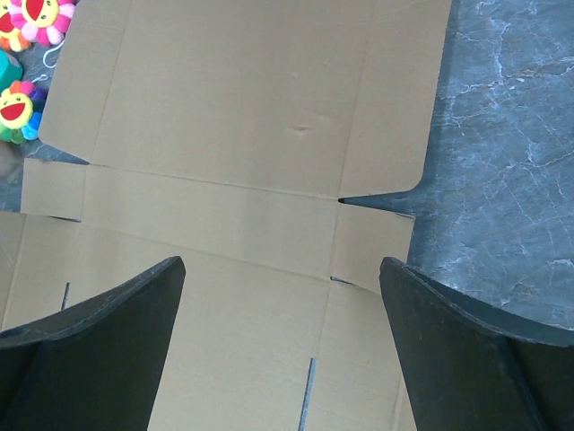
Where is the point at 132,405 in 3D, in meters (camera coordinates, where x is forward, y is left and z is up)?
(0.100, 0.044, -0.055)

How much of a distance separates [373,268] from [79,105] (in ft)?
1.109

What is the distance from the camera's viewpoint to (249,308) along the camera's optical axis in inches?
11.09

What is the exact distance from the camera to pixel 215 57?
318 mm

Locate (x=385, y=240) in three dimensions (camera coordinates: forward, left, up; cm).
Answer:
(25.4, -7.2, -1.7)

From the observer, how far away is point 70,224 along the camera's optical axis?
0.352m

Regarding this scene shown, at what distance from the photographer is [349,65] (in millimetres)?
277

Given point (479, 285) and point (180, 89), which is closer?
point (479, 285)

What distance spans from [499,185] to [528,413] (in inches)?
8.16

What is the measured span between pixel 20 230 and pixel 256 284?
0.924 feet

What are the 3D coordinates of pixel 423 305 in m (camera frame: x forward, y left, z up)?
(0.104, -0.041, -0.026)

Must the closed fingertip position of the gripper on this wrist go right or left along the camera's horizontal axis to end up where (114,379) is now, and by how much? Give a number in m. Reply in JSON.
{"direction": "left", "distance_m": 0.042}

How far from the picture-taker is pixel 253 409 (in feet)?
0.891

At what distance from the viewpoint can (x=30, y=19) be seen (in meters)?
0.375

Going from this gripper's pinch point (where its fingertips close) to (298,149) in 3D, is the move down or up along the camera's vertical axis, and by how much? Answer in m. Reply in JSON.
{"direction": "up", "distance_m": 0.075}

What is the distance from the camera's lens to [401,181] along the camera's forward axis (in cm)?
25.5

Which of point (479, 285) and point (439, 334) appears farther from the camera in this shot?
point (479, 285)

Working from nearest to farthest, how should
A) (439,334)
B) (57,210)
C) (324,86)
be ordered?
(439,334)
(324,86)
(57,210)

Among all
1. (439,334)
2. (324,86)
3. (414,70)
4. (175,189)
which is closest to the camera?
(439,334)

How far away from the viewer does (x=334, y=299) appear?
0.858 feet

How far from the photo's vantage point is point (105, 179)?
34.4 cm

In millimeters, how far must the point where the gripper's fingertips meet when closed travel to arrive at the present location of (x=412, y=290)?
56

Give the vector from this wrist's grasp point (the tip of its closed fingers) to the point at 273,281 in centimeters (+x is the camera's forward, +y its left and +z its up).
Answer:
(12.9, 0.8, -3.1)

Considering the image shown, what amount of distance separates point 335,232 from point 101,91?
0.283 m

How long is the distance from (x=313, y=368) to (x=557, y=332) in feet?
0.695

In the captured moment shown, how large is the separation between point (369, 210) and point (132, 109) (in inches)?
9.84

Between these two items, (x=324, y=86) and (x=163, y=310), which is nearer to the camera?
(x=163, y=310)
